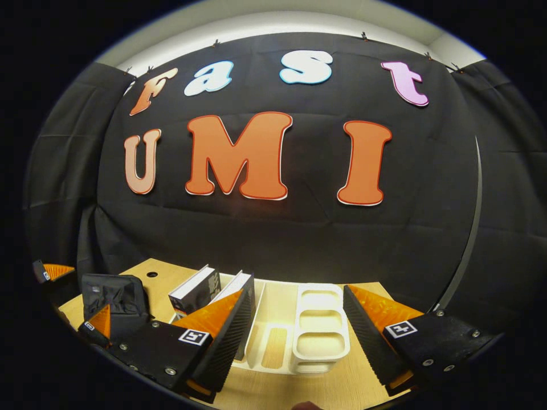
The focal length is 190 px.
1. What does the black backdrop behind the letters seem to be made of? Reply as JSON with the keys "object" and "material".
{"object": "black backdrop", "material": "fabric"}
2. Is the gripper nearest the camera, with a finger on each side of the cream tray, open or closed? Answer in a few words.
It is open.
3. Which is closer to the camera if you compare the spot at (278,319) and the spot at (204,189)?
the spot at (278,319)
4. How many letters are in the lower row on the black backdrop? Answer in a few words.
Three letters.
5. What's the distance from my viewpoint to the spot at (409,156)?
20 in
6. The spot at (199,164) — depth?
24 in
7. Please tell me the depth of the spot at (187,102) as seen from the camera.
23 in
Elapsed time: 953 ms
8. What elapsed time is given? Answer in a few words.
953 ms
